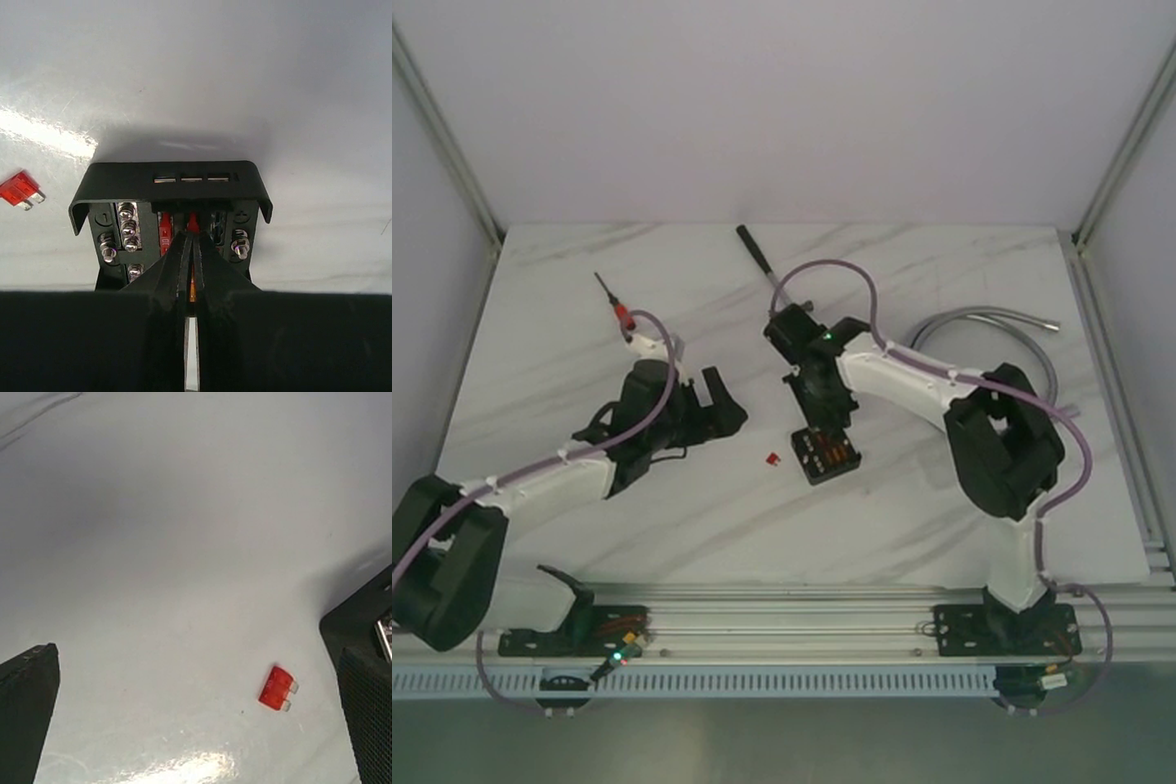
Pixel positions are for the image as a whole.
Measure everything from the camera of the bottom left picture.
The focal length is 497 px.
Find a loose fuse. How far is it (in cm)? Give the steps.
Location: (277, 689)
Edge pixels: (271, 708), (287, 670)
Span in the image = √((287 - 271)² + (708 - 670)²) = 41 px
True span ≈ 2.0 cm
Distance = focal length · true span / span in the image = 497 · 2.0 / 41 = 24.2 cm
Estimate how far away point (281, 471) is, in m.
0.239
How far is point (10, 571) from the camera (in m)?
0.180
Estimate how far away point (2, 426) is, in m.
0.177
